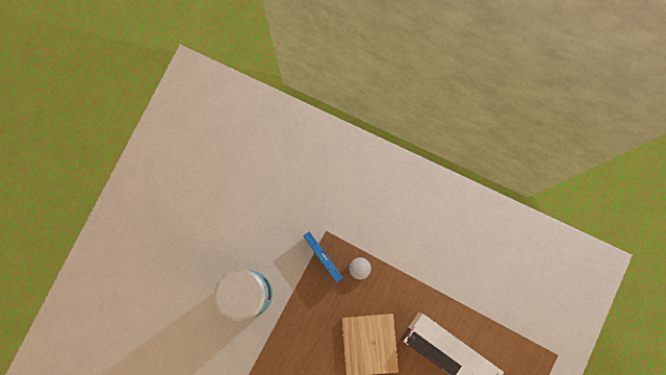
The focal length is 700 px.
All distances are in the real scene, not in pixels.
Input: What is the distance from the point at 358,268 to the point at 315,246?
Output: 7 cm
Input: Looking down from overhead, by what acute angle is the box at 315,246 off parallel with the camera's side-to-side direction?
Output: 54 deg
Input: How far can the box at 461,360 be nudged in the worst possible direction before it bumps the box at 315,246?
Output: 12 cm
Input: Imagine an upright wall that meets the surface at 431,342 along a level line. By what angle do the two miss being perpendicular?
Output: 0 deg
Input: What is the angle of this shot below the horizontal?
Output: 82 deg
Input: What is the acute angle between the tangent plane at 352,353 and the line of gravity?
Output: 90 deg
